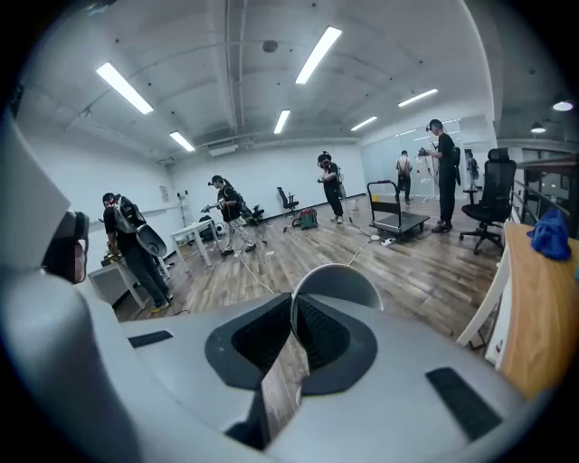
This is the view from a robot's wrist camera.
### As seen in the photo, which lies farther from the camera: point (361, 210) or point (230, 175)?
point (230, 175)

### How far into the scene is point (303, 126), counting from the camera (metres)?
approximately 4.65 m

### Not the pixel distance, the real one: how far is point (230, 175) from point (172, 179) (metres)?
approximately 2.33 m

